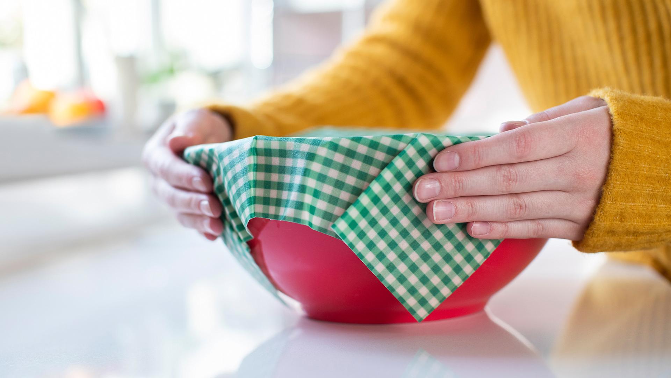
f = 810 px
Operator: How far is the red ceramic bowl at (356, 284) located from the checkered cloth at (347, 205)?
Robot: 63 mm
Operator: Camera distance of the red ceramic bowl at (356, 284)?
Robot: 500 mm
